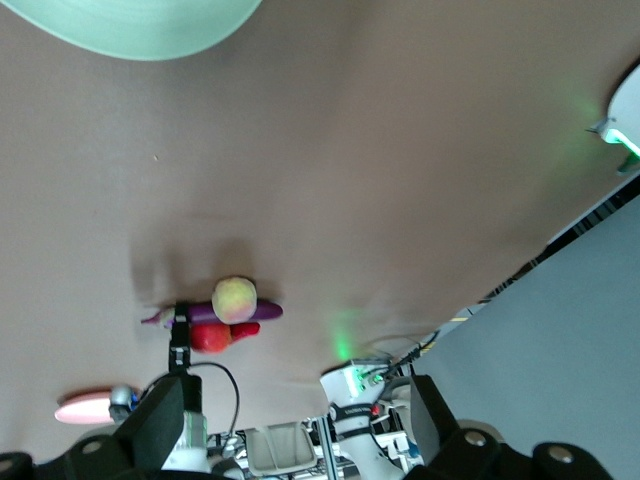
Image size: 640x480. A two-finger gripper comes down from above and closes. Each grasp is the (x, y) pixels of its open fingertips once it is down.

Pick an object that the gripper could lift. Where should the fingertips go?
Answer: [[207, 301], [261, 295]]

